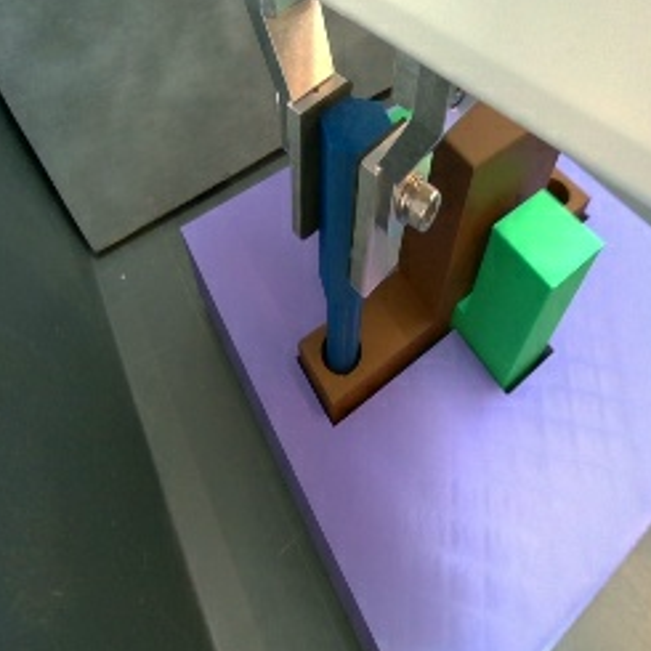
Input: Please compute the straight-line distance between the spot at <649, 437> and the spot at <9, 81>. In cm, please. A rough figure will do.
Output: approx. 40 cm
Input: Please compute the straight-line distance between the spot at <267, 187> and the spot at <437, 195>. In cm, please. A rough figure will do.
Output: approx. 17 cm
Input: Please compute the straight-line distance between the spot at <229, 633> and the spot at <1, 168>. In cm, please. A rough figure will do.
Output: approx. 24 cm
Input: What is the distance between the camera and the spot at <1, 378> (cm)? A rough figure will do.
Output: approx. 16 cm
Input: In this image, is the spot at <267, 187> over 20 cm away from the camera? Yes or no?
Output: yes
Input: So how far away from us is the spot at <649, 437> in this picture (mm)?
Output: approx. 185 mm
